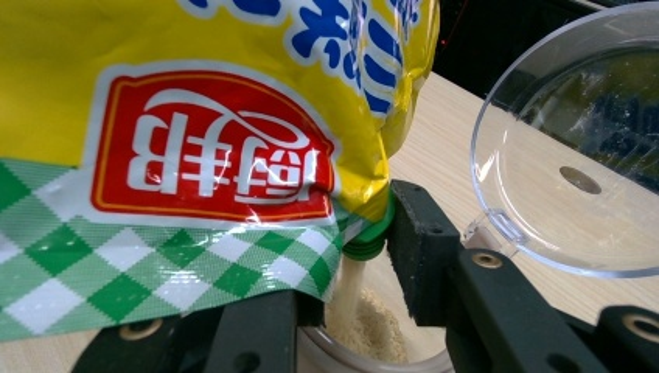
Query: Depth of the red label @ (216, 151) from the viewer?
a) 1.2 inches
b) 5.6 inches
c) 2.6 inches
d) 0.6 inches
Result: c) 2.6 inches
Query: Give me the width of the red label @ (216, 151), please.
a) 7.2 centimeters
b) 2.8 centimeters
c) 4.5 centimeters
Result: b) 2.8 centimeters
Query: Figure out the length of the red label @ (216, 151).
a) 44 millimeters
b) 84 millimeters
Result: a) 44 millimeters
